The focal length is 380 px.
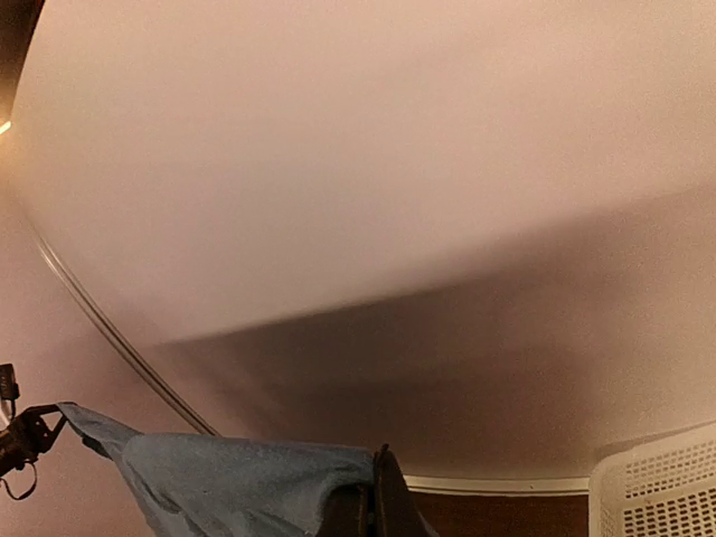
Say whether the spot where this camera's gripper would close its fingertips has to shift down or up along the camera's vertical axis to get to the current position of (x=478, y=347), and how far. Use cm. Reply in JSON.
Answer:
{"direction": "down", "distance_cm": 2.8}

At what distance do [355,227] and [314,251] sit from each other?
59 mm

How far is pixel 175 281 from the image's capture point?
0.54 metres

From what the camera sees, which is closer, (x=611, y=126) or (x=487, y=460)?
(x=611, y=126)

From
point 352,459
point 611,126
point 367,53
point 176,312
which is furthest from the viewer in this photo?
point 176,312

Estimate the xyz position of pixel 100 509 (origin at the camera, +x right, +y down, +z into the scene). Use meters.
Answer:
(-0.617, 0.569, 0.609)

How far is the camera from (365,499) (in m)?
0.07

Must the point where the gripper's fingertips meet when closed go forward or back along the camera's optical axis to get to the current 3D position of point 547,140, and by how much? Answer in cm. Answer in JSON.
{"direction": "forward", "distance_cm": 13.8}

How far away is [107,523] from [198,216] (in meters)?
0.80

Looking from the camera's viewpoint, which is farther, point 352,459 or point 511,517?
point 511,517

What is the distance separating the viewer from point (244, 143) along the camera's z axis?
1.094 ft

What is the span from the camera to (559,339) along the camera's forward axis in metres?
0.32

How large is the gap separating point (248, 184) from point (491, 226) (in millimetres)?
233

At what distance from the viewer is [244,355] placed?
578 mm

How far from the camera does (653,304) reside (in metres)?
0.26

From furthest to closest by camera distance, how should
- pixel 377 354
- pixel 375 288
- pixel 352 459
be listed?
pixel 377 354 → pixel 375 288 → pixel 352 459

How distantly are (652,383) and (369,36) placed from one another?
0.42 metres

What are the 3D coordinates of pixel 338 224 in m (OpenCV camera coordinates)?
(-0.023, -0.039, 0.347)

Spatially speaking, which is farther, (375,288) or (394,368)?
(394,368)

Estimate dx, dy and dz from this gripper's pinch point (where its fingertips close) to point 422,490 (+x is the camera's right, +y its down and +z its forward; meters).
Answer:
(0.101, 0.337, 0.487)

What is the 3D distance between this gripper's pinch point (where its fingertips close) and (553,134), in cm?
23.5

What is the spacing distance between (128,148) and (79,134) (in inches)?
5.15

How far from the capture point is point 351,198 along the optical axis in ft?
1.07

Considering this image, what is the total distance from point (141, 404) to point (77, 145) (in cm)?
64.2

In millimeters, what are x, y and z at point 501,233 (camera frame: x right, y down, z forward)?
(110, -26, 287)

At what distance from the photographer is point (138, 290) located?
0.62 metres

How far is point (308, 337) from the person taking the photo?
47.4 centimetres
